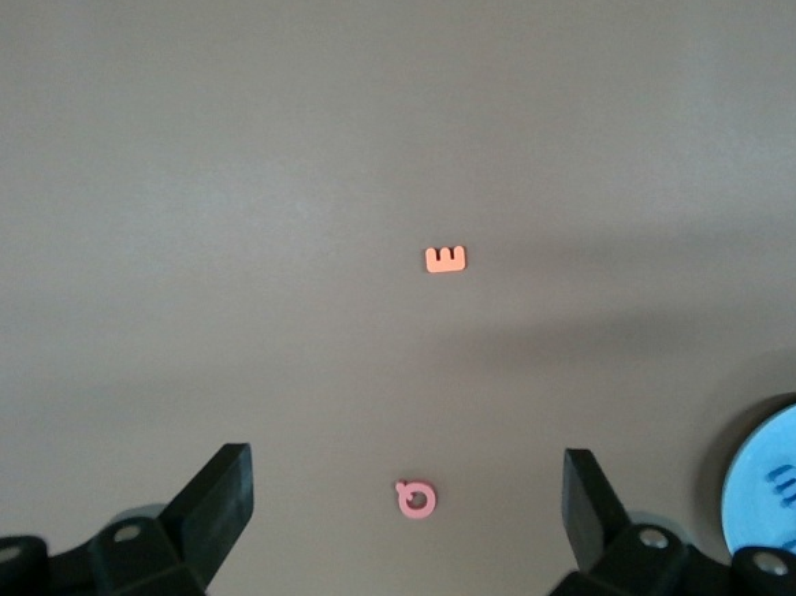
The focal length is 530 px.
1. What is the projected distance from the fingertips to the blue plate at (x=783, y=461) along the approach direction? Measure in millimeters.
289
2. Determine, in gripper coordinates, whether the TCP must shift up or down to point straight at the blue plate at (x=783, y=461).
down
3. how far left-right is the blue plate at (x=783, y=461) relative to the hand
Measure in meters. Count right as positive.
0.310
